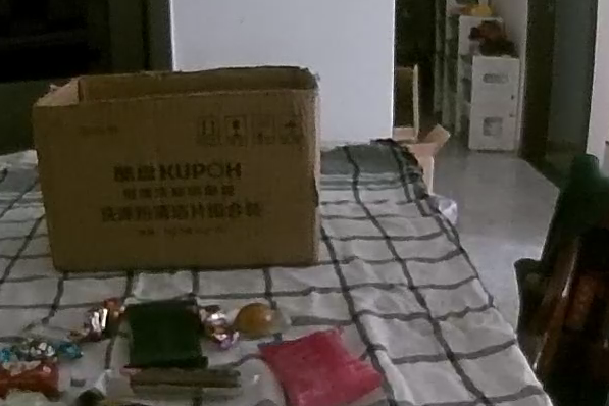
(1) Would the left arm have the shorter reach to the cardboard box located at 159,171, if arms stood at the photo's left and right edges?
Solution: Yes
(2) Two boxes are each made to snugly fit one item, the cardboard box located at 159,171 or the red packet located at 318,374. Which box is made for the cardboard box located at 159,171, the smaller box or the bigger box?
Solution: The bigger box
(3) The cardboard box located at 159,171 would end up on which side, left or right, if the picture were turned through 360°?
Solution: Left
